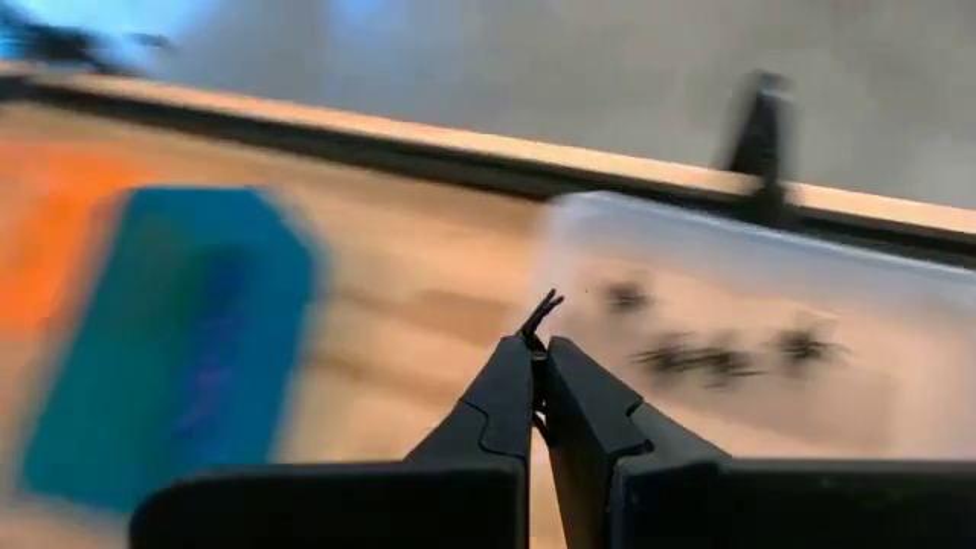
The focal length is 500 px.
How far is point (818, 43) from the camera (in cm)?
112.2
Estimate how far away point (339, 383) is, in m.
0.307
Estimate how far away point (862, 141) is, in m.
1.031
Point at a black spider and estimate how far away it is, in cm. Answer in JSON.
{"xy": [801, 345], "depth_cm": 25.1}
